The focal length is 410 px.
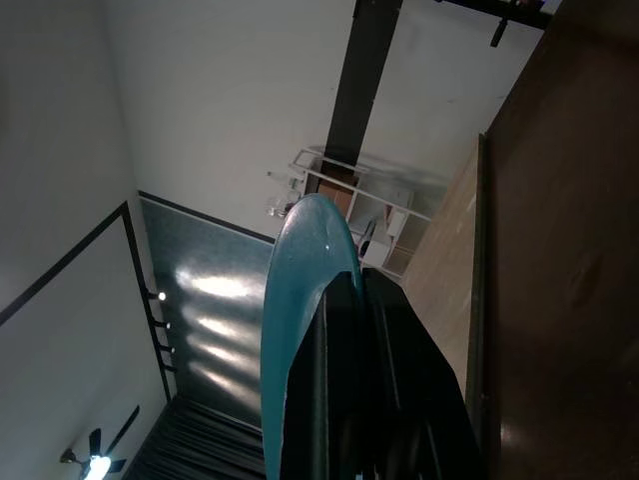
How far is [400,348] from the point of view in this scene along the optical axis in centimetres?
7.1

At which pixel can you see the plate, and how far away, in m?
(295, 330), 0.219 m

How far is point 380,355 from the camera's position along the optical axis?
0.07 meters

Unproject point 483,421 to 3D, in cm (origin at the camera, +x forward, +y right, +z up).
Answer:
(33.1, 13.5, -15.5)

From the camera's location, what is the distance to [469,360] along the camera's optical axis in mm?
380

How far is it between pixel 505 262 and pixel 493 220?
10.9 cm

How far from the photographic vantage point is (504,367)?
0.34 meters

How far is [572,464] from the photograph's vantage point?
0.21 meters

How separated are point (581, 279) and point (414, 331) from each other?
0.25 meters

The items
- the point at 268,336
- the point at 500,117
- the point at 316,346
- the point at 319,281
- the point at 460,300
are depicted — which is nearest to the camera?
the point at 316,346

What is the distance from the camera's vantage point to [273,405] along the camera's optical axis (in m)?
0.23

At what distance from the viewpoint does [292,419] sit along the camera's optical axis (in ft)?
0.21

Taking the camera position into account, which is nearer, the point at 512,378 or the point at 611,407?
the point at 611,407

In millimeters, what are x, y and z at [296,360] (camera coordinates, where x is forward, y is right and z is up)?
(74, -4, -23)

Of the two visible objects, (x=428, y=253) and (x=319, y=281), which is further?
(x=428, y=253)

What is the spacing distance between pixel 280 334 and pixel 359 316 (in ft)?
0.51

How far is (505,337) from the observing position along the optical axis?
356 mm

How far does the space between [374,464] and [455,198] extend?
694mm
